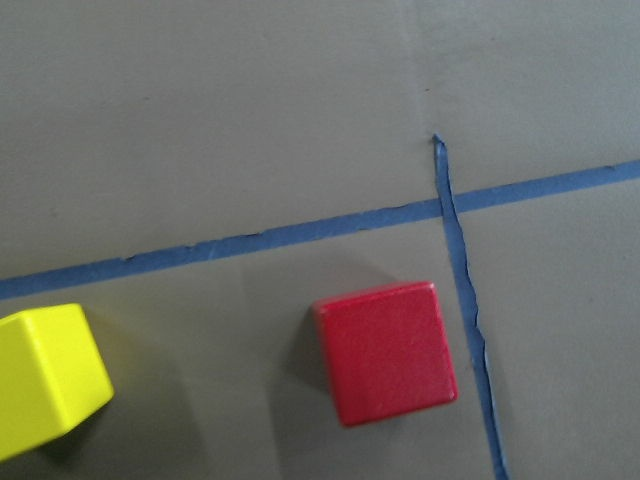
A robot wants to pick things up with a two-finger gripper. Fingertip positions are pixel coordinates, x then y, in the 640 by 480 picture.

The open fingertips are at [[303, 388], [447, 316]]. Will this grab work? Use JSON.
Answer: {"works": true}

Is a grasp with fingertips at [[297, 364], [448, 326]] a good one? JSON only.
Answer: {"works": true}

